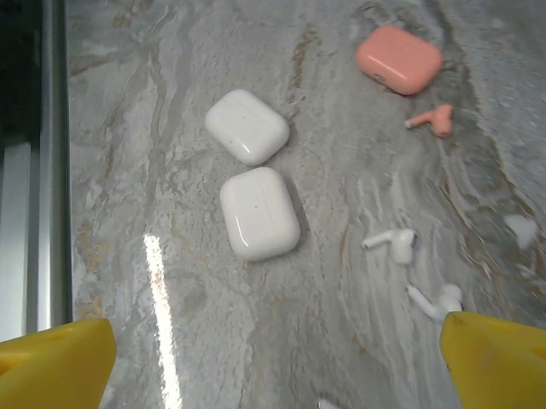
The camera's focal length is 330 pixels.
For a robot that picked up the white case near (240, 121), which way would it carry it to reach the orange earbud, left or right in the frame? right
So in this frame, is the gripper off to the left or the right of the salmon-orange case near (397, 59)? left
In the camera image, is the white case near (240, 121) up or down from the salmon-orange case near (397, 59)? down
